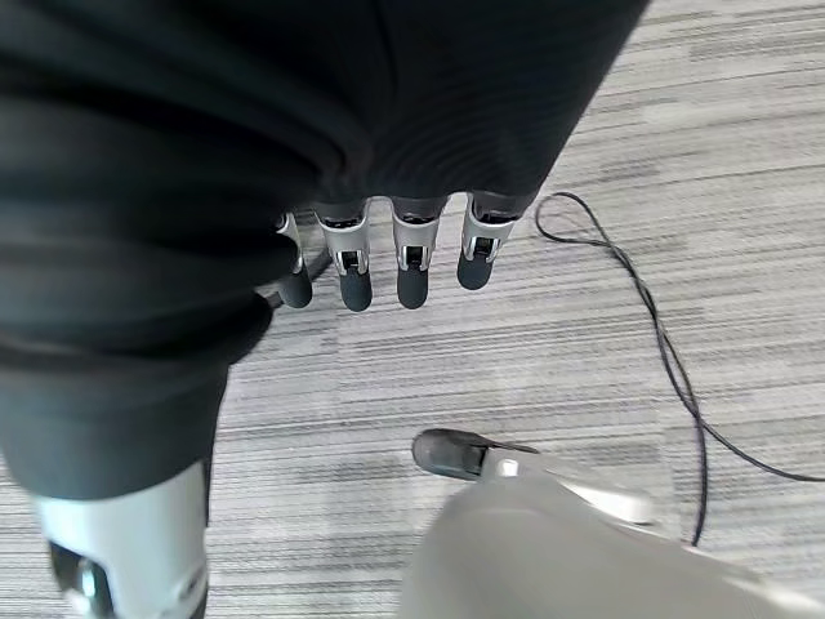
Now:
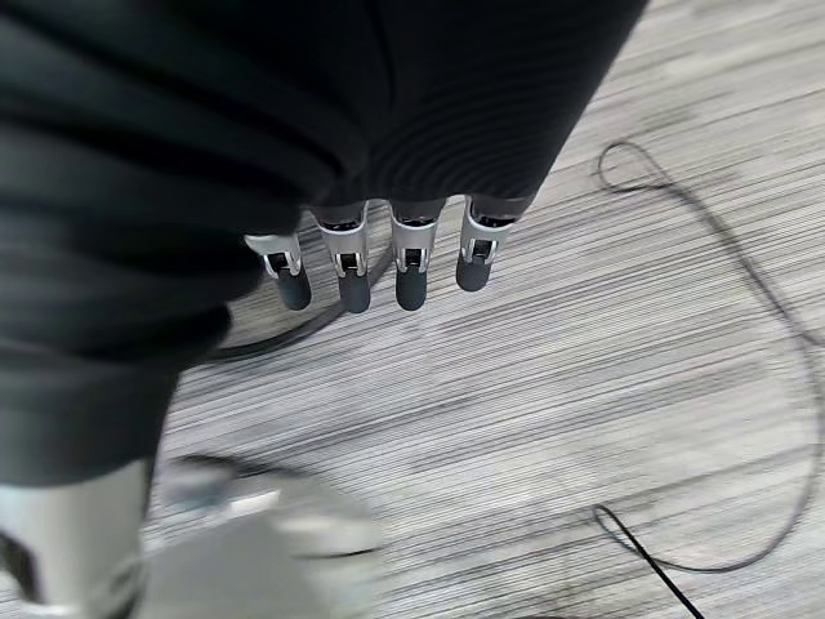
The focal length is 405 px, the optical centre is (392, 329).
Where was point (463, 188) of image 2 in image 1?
on the gripper
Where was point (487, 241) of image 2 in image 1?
on the gripper
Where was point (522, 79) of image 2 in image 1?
on the gripper
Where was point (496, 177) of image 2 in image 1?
on the gripper
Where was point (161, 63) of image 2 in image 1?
on the gripper
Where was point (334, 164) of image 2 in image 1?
on the gripper
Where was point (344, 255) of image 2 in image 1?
on the gripper
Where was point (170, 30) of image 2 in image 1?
on the gripper
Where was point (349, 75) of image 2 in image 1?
on the gripper
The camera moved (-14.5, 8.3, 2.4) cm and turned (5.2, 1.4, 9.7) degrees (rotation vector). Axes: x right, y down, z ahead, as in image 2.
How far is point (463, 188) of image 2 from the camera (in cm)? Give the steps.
Same point in image 1: it moves with the camera, so can't triangulate
Depth by eye ≈ 9.6 cm
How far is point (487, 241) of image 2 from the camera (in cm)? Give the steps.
Same point in image 1: it moves with the camera, so can't triangulate
Depth by eye ≈ 15.7 cm
